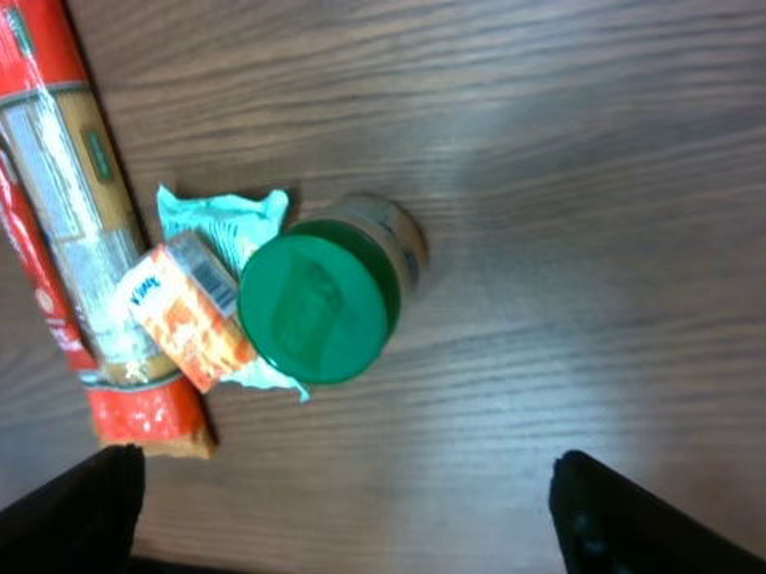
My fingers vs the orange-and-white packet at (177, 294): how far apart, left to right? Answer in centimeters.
Should be 8.5 centimeters left.

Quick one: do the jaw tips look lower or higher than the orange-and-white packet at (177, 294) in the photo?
In the photo, the jaw tips appear lower than the orange-and-white packet at (177, 294).

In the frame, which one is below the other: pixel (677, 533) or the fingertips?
Pixel (677, 533) appears below the fingertips in the frame.

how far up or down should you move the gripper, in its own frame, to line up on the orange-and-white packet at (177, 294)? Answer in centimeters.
It's 3.9 centimeters down.

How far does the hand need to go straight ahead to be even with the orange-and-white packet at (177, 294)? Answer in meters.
0.157 meters or so.

